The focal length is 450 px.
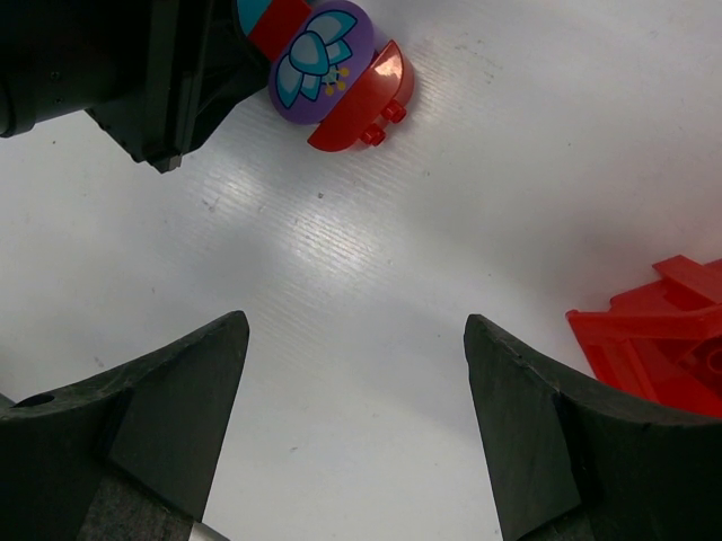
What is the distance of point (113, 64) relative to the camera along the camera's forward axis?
141 mm

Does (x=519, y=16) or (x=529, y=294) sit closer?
(x=519, y=16)

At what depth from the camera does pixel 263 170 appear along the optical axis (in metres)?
0.27

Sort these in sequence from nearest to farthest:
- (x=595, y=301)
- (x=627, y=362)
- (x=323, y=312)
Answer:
(x=627, y=362)
(x=595, y=301)
(x=323, y=312)

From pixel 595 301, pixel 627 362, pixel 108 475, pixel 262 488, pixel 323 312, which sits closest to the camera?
pixel 108 475

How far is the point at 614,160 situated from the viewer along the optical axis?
0.722 feet

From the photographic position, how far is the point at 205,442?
0.378ft

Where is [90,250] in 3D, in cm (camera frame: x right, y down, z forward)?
(-19.8, -1.2, 31.1)

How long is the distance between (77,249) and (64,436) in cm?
30.3

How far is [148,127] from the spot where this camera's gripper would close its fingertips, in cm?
10.7

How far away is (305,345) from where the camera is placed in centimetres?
28.7

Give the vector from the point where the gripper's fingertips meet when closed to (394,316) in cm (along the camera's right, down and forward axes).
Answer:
(2.0, 1.0, 11.8)

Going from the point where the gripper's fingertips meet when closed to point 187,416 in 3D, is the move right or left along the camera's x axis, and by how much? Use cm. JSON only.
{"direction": "left", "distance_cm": 3.7}

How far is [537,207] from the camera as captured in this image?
0.768 ft

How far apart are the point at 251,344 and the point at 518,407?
0.23m

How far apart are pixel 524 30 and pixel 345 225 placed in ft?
0.45

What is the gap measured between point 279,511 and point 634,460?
0.33m

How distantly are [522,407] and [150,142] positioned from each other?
163 mm

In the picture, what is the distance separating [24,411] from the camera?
68mm

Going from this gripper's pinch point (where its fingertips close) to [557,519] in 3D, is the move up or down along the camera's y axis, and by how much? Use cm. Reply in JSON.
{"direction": "down", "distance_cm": 2.5}

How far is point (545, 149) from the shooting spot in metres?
0.23

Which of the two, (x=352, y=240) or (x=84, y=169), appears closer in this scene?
(x=352, y=240)

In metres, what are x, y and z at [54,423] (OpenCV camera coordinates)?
(-0.044, 0.022, 0.061)

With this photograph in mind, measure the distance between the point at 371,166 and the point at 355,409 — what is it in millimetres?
155

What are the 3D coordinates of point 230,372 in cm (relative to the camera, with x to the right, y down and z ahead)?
(-4.2, 3.2, 13.5)

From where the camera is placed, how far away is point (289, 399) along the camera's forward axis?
30.0cm

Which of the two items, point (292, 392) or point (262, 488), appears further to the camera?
point (262, 488)
